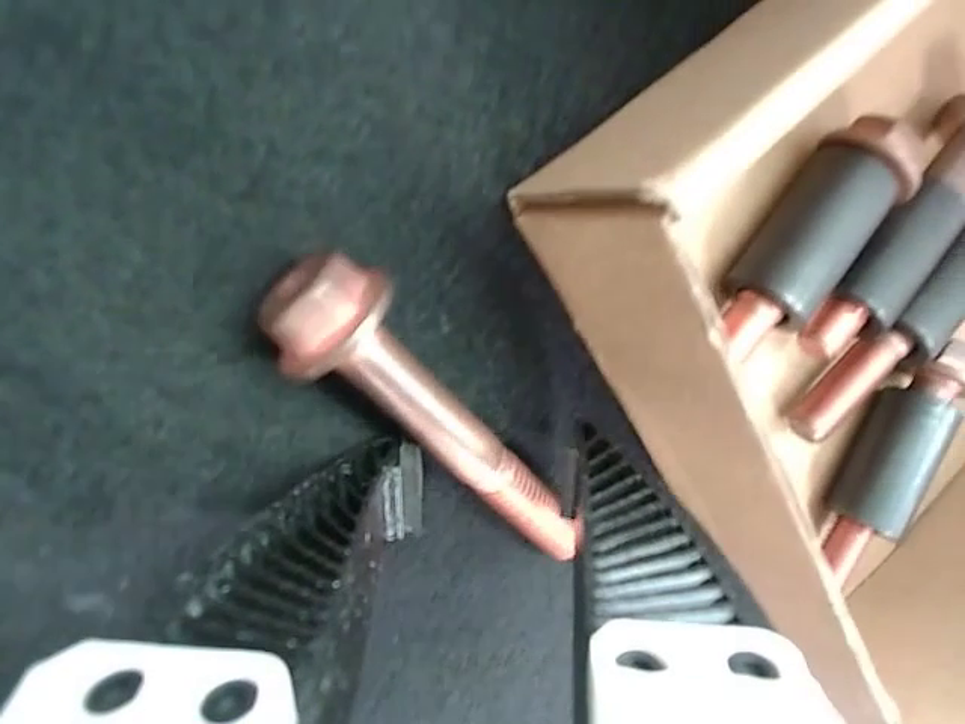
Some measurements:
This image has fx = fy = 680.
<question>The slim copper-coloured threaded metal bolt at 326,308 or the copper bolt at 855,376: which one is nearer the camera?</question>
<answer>slim copper-coloured threaded metal bolt</answer>
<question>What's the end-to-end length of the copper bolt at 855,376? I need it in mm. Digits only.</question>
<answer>37</answer>
